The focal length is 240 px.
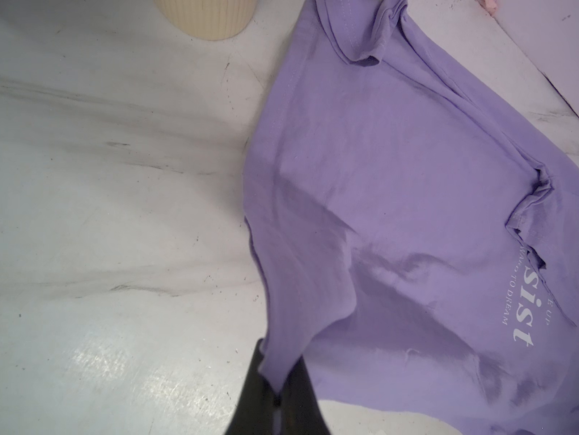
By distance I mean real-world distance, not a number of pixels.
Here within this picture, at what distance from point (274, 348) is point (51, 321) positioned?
193 millimetres

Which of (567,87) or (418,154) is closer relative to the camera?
(418,154)

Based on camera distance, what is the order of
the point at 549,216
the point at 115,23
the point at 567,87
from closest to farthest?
the point at 115,23 < the point at 549,216 < the point at 567,87

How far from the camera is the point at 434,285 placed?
283 mm

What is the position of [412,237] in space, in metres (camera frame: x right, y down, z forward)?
(0.139, 0.021, 0.282)

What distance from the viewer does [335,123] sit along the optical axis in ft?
0.839

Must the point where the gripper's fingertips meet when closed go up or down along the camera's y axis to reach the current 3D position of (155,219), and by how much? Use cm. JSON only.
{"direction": "up", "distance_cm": 4.8}

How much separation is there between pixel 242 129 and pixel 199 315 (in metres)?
0.161

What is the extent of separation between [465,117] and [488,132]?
0.042 m

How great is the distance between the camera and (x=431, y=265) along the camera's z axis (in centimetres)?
28.6

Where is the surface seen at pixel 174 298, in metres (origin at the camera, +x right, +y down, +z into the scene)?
(-0.096, 0.063, 0.200)

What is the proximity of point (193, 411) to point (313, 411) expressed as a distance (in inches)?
7.52

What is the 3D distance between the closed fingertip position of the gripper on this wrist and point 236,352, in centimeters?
14.0

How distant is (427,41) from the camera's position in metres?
0.304

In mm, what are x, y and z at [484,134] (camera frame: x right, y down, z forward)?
(263, -106, 339)

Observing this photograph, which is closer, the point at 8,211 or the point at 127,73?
the point at 8,211

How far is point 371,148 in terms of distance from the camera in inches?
10.66

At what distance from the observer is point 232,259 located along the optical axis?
0.218 m

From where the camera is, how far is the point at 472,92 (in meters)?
0.324

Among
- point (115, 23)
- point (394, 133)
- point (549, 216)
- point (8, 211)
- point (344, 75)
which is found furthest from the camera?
point (549, 216)

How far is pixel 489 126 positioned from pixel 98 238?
1.507 ft

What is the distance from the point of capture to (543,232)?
1.151 feet

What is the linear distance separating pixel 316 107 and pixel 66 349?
284mm

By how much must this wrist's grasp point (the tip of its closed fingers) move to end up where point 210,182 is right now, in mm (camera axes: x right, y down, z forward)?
(-68, -79, 120)

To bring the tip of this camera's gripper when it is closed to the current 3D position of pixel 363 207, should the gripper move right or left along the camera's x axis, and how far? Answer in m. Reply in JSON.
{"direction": "right", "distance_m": 0.081}

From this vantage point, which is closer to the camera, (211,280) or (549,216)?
(211,280)

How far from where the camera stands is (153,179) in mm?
201
